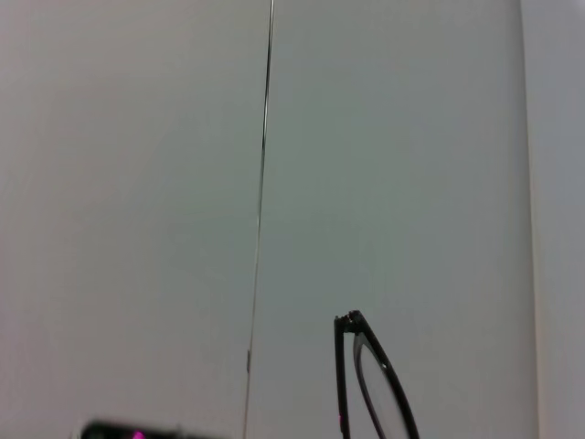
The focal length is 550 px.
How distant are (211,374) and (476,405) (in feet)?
1.017

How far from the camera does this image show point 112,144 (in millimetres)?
644

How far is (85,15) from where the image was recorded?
658 millimetres

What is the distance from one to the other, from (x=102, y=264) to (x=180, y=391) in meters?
0.166

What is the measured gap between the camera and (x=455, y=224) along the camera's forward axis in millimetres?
671

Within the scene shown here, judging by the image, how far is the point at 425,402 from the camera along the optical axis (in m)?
0.644

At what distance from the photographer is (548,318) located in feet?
2.147

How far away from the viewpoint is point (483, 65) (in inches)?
27.76

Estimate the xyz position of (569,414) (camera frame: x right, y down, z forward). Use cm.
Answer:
(30.1, 21.6, 62.1)

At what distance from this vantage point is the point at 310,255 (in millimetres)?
647

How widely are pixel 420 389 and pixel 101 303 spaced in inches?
14.81

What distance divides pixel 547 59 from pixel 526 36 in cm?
5.1

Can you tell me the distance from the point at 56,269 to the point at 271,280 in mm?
237

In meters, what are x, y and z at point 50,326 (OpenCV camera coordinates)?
(-0.270, 0.115, 0.608)

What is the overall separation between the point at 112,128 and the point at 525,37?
524 millimetres

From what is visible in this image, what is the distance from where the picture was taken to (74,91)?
2.116 ft

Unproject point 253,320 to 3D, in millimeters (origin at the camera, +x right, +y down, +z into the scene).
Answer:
(-52, 114, 633)

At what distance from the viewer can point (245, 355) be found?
0.629 metres
